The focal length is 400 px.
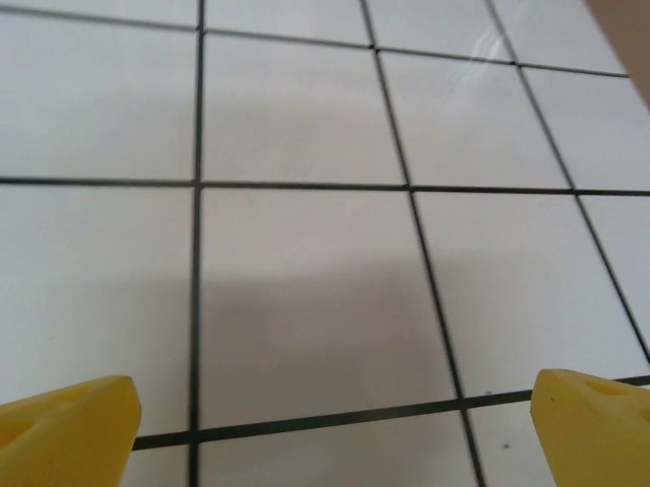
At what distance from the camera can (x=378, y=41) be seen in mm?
242

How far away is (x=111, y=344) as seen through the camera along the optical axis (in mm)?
140

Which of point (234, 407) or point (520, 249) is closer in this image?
point (234, 407)

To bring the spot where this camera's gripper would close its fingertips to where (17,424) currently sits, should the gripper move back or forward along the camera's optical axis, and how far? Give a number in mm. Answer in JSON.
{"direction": "back", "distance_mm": 23}

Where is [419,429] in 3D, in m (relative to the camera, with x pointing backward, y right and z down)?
(-0.150, 0.036, 0.068)

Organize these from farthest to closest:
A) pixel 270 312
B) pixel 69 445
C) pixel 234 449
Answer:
pixel 270 312
pixel 234 449
pixel 69 445

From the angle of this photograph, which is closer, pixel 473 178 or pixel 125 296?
pixel 125 296

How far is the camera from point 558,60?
27.6cm

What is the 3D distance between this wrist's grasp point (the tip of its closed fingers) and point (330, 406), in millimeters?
59

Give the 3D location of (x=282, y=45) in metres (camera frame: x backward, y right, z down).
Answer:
(-0.222, -0.023, -0.113)

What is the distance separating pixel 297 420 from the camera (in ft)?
0.47

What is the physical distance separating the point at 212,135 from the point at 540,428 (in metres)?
0.17

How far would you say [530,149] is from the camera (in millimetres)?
228

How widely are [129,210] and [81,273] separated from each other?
31 millimetres

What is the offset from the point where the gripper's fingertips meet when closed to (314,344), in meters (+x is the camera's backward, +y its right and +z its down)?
(-0.062, -0.006, 0.003)

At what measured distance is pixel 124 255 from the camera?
0.15 meters

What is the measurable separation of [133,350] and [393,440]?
0.10 m

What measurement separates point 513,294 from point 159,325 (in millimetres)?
151

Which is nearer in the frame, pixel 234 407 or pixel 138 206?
pixel 234 407

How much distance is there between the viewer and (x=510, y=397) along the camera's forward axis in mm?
163

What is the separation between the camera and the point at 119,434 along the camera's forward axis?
87mm

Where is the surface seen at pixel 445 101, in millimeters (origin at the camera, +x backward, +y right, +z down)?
(-230, 70, -84)

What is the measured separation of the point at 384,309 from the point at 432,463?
0.06 metres

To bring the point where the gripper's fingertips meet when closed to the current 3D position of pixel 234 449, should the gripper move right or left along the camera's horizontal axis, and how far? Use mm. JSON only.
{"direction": "left", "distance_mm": 33}

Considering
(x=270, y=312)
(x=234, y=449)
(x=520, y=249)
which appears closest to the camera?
(x=234, y=449)

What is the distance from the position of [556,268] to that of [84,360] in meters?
0.21

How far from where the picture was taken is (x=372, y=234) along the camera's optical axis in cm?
18.0
